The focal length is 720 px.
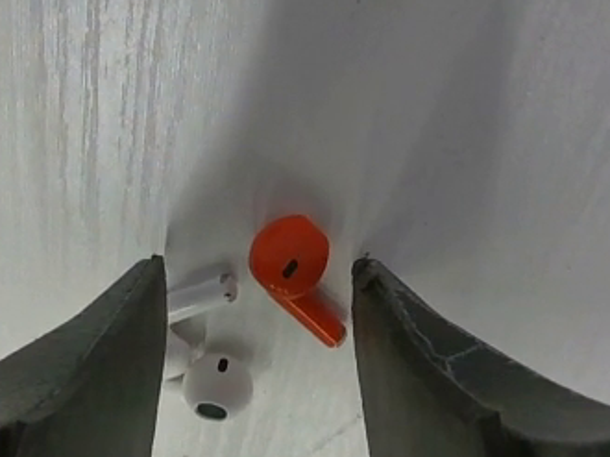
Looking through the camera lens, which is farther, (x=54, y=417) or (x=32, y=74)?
(x=32, y=74)

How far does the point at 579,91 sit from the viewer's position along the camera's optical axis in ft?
0.428

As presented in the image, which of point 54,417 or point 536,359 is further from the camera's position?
point 536,359

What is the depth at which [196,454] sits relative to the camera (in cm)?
18.5

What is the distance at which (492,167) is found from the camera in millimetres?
139

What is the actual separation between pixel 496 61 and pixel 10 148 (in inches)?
3.82

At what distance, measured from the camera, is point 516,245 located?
14.7 centimetres

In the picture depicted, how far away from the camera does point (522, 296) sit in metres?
0.153

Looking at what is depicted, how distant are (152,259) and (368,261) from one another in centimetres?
4.3

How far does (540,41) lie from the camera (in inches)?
4.97

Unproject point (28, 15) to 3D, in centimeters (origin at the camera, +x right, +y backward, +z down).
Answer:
(-5.2, -13.0, -4.0)

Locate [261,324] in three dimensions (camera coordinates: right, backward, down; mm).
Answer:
(-10, -162, 21)

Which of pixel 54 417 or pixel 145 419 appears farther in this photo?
pixel 145 419

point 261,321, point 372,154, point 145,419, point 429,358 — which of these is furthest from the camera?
point 261,321

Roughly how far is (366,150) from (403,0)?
29mm

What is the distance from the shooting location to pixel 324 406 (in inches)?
6.82

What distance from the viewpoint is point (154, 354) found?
0.406 ft

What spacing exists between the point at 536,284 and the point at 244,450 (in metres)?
0.083

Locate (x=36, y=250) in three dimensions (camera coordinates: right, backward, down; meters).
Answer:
(-0.060, -0.157, 0.005)

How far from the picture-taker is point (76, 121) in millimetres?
141

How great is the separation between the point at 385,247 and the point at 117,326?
64mm

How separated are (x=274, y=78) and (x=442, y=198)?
0.133 ft

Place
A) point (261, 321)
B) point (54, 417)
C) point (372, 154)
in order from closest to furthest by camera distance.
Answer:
point (54, 417) → point (372, 154) → point (261, 321)
